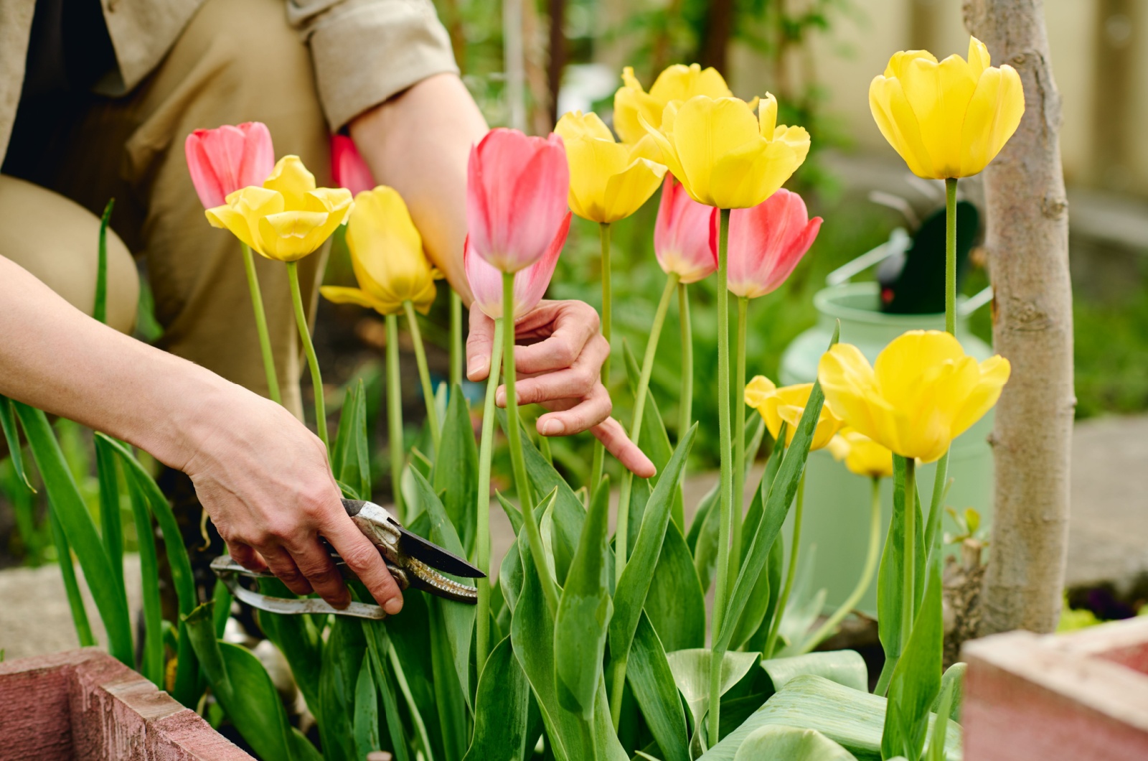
Input: Can you tell how far the green tulip leaf seen at 585,614 is from the camera in millimeters? A rough figure will do.
Output: 936mm
Input: From the camera, how far is the pruning shears seen at 397,558 in millimeters? A rough figure will do.
Output: 1068mm
Input: What's the z-distance of the green tulip stem seen at 723,472 from the camera in millimeters? A rough figure will do.
Output: 999mm
Input: How far away does the spot at pixel 76,398 sit from the point where this was shot in millimeters? A rough figure will do.
Output: 1040mm
